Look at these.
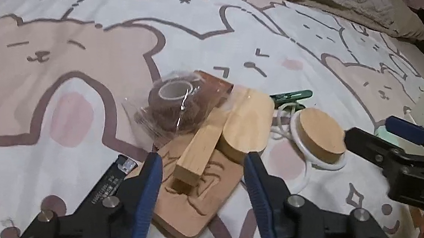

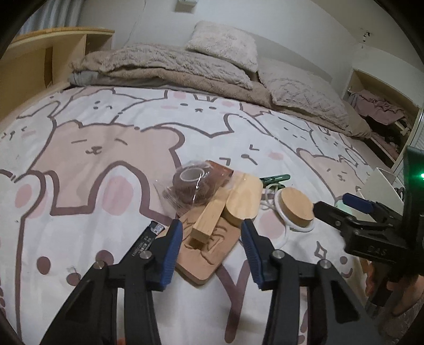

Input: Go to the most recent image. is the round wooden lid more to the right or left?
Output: right
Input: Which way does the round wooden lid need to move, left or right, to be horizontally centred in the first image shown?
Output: left
